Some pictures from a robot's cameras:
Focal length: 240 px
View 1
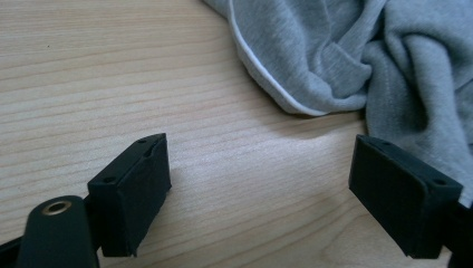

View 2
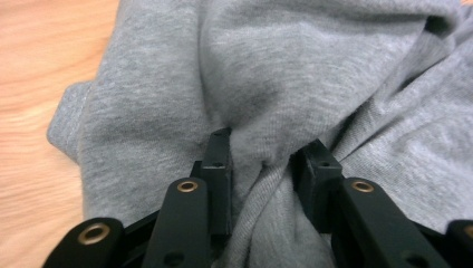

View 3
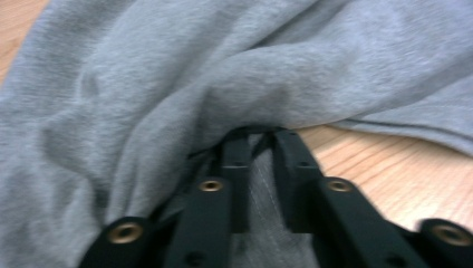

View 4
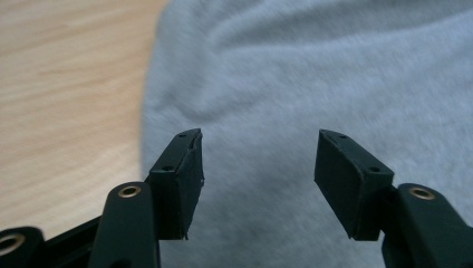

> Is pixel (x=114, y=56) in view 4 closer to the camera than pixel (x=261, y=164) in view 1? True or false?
false
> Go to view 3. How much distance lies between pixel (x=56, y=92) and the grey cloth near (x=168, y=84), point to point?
5.9 centimeters
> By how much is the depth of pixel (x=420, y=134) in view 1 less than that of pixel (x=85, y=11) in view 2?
5.8 centimeters
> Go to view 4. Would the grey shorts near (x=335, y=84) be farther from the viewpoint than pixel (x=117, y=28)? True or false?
false
